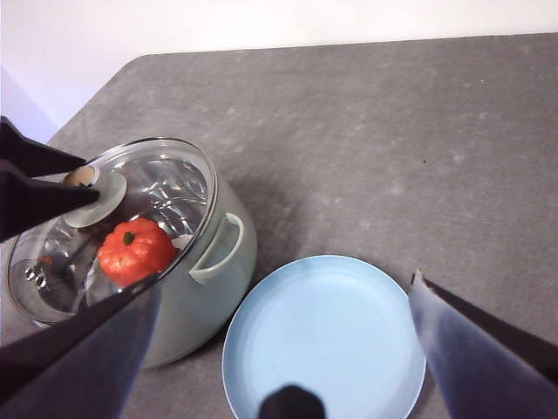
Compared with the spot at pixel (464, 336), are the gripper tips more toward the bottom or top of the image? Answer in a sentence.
The gripper tips are closer to the top edge than the spot at pixel (464, 336).
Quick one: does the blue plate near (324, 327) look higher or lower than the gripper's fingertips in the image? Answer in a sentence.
In the image, the blue plate near (324, 327) appears lower than the gripper's fingertips.
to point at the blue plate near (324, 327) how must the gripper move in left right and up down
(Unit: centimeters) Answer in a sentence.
The lateral and vertical move bringing the gripper in line with the blue plate is 4.1 cm to the right and 19.3 cm down.
